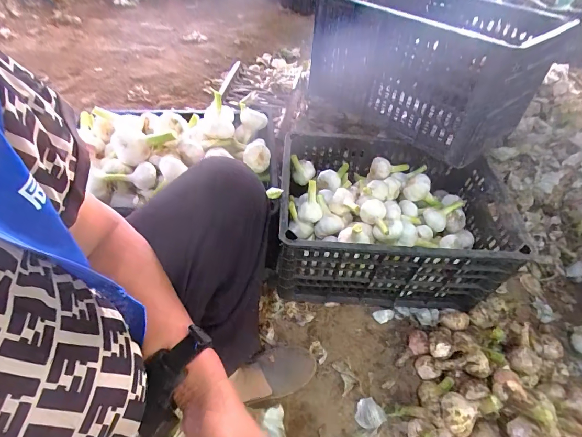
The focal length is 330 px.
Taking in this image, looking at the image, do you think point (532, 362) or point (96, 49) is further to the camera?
point (96, 49)

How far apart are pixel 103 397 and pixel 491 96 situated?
64.3 centimetres

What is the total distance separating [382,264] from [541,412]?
0.305 metres

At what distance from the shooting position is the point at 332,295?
70.3 cm

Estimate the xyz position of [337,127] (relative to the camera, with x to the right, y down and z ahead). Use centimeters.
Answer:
(12.7, -24.7, 90.2)

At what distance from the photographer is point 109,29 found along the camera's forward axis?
1566 mm

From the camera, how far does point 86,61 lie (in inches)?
52.07

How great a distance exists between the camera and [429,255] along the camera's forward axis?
0.561 metres

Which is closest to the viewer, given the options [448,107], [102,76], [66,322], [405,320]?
[66,322]

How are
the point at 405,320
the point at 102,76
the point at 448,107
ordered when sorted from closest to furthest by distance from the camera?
1. the point at 448,107
2. the point at 405,320
3. the point at 102,76

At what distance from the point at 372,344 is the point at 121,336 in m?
0.524

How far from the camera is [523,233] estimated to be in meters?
0.591

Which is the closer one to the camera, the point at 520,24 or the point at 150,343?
the point at 150,343

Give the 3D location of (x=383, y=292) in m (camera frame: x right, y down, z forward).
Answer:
(0.192, 0.153, 0.689)

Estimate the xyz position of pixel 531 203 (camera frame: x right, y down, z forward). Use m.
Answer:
(0.592, -0.037, 0.822)

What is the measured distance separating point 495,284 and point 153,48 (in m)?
1.501

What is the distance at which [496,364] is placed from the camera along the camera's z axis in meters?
0.605

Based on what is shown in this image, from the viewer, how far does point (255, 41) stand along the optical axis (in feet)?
4.947

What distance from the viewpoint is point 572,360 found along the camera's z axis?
66.5 cm

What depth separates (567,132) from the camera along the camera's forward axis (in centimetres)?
77.4

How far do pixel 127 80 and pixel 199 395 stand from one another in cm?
125.7

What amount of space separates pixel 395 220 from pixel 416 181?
0.119 metres

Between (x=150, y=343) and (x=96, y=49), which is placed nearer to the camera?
(x=150, y=343)
